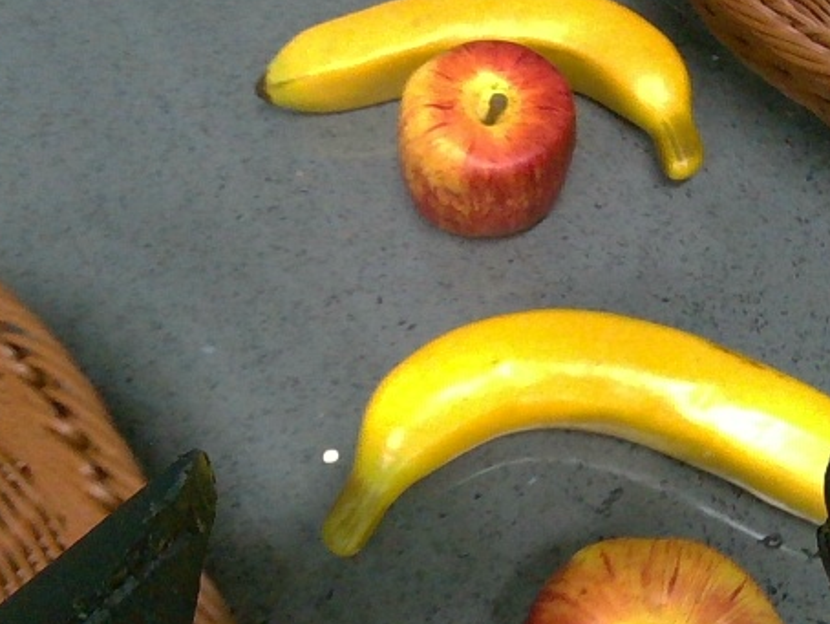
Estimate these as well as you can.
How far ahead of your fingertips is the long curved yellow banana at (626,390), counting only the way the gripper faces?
10.4 centimetres
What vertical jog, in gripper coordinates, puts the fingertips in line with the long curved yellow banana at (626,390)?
down: 6.4 centimetres
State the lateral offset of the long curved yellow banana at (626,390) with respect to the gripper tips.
right: 4.8 centimetres
